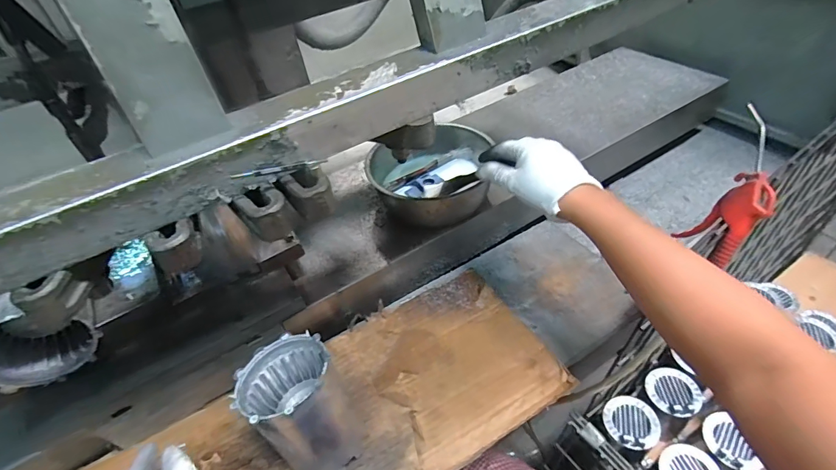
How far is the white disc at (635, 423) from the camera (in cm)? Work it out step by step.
Endpoints: (603, 423), (660, 423)
Actual size ~ 9.8 cm
Size in pixels = 660 - 603 = 57 px
Focal length ~ 420 px
Depth = focal length * actual size / size in pixels = 420 * 9.8 / 57 = 72.2 cm
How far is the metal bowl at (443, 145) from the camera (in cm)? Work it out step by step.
Endpoints: (370, 183), (489, 184)
Actual size ~ 18.6 cm
Size in pixels = sqrt((489 - 370)**2 + (184 - 183)**2) = 119 px
Depth = focal length * actual size / size in pixels = 420 * 18.6 / 119 = 65.6 cm
